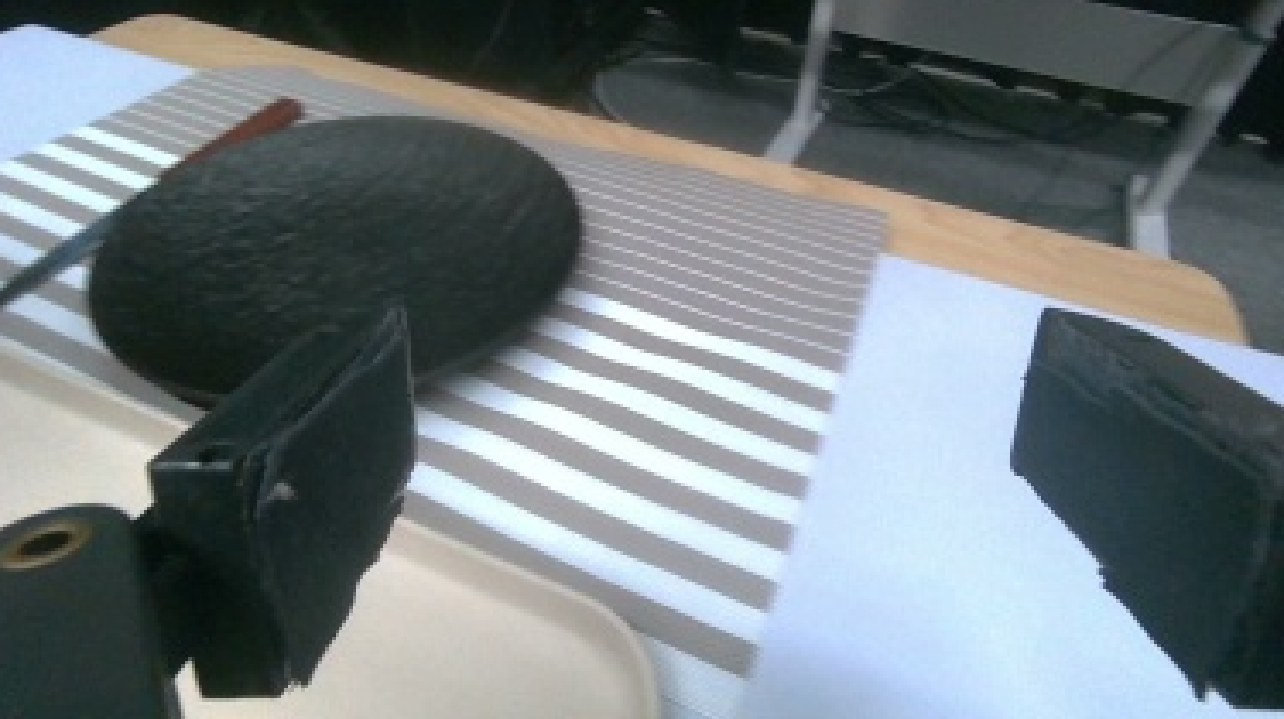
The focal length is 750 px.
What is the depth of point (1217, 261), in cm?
146.5
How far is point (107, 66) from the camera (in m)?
0.497
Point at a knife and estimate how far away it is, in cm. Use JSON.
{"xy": [279, 111], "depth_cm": 44.2}
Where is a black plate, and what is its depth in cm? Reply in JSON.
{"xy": [344, 217], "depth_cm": 36.6}
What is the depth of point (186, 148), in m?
0.423
